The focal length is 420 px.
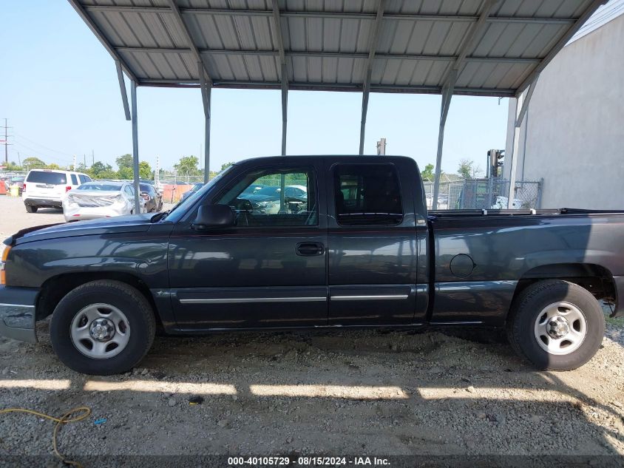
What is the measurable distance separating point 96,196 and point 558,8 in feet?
38.3

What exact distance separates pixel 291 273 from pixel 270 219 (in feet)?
1.64

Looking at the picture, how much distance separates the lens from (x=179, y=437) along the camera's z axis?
2.80m

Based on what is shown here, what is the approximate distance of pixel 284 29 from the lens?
670 cm

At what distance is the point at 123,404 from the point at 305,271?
172 cm

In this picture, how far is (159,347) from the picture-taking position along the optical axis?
4.23 meters

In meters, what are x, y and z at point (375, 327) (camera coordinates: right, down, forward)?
(0.56, 0.84, 3.77)

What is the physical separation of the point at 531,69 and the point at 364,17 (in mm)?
3164

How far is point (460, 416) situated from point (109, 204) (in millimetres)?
11661

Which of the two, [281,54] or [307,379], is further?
[281,54]

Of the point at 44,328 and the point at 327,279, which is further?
the point at 44,328

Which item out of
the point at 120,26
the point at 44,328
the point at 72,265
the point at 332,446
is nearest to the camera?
the point at 332,446

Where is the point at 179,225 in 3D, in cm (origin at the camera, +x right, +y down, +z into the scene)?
(-112, -7, 355)

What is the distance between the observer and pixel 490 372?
12.4 feet

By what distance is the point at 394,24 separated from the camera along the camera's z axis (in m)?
6.53

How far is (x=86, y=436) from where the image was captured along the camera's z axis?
278 cm

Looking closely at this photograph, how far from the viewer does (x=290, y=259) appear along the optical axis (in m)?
3.53

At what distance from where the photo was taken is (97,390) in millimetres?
3378

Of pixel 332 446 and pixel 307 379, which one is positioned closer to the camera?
pixel 332 446

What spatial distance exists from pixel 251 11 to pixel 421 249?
15.6 ft

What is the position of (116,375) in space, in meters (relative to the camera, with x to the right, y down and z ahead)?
(-1.66, 1.20, 3.59)

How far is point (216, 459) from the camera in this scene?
2.59m

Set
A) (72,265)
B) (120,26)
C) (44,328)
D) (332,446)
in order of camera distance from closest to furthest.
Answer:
(332,446)
(72,265)
(44,328)
(120,26)
